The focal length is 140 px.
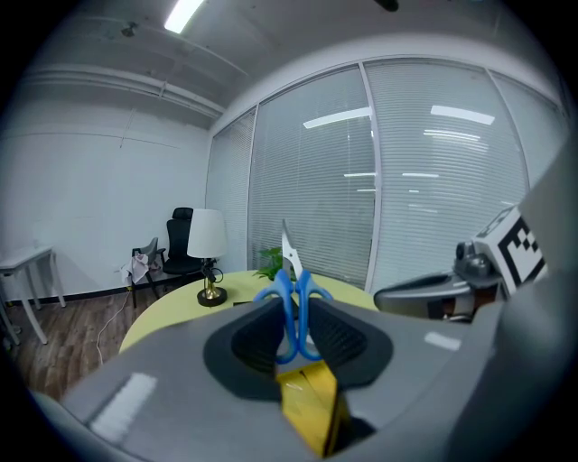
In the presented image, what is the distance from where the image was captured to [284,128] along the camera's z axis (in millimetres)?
1010

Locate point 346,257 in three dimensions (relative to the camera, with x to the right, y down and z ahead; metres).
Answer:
(0.340, 0.166, 0.796)

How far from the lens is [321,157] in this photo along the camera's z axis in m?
0.851

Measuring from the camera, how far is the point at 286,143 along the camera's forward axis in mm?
1001

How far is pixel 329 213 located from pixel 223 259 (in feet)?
4.695

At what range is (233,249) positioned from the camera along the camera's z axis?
1462 mm

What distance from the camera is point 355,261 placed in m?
0.765

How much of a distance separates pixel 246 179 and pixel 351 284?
51.20 inches

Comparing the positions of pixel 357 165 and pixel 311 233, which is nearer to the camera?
pixel 357 165

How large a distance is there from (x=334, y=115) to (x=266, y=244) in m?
1.146

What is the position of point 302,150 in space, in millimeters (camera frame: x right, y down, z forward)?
(88, -601, 924)

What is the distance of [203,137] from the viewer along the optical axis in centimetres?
183.1

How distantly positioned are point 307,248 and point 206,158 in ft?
7.407

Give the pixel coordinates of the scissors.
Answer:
(291, 297)

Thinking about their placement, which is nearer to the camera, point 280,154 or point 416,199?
point 416,199

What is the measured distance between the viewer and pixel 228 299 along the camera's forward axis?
521mm

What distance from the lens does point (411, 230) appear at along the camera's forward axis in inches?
23.22

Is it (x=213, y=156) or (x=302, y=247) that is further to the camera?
(x=213, y=156)
